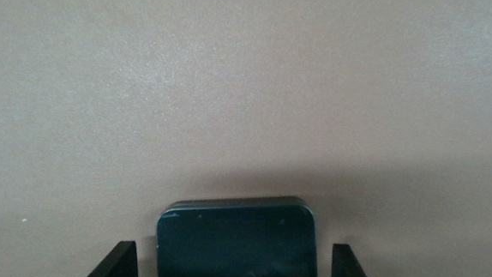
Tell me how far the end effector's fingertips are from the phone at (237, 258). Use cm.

1.3 cm

